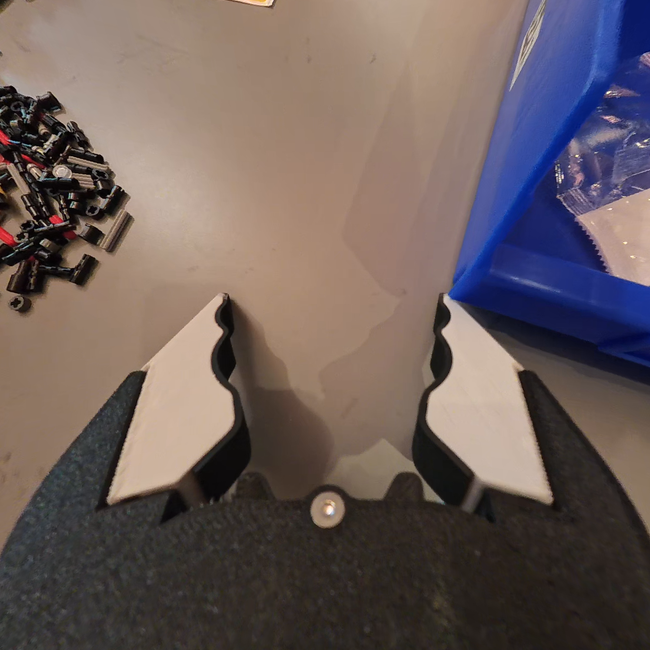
Along the camera's viewing axis, the point at (579, 15) is 6.9 cm out.
The estimated depth of the point at (399, 70) from the camera is 18.2 cm.
As far as I can tell, the point at (225, 39) is 19.2 cm from the camera.
The depth of the point at (255, 57) is 18.8 cm.
Of the point at (478, 425) and the point at (113, 34), the one with the larger depth is the point at (113, 34).
